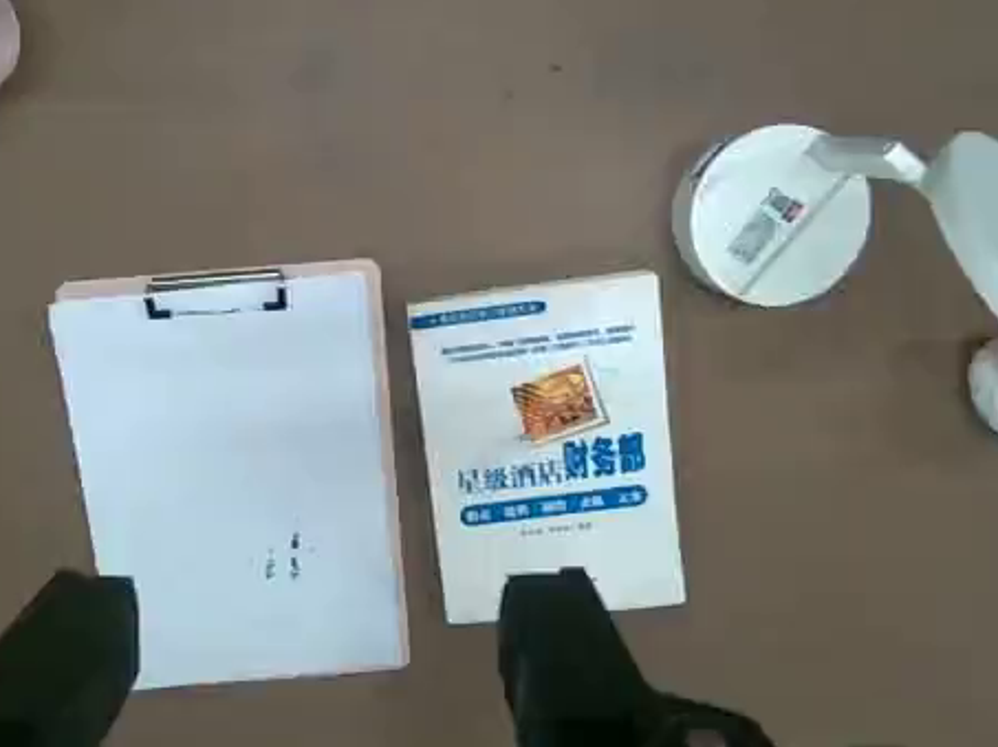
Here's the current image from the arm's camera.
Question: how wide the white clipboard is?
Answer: 224mm

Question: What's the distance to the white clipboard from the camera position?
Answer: 595mm

